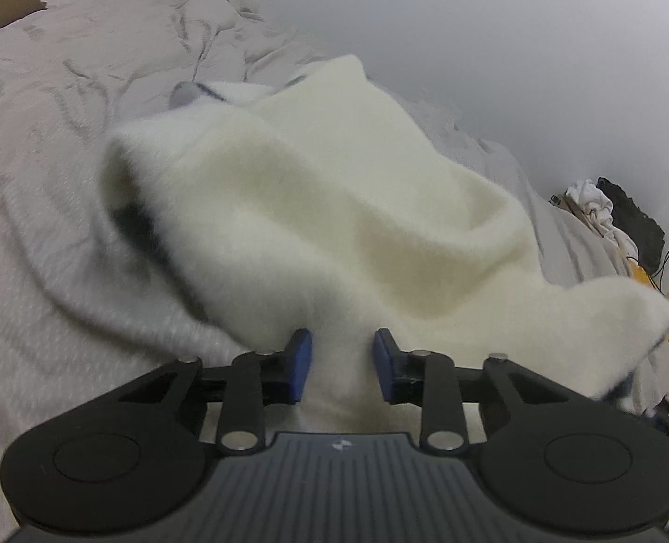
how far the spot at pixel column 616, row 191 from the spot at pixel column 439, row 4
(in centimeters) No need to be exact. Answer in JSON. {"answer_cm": 95}
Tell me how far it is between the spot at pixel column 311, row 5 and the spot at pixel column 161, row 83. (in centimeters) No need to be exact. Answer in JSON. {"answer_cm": 103}
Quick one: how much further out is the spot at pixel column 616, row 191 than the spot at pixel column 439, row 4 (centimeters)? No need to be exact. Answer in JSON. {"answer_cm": 14}
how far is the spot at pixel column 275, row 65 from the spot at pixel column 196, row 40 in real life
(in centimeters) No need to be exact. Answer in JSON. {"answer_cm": 12}
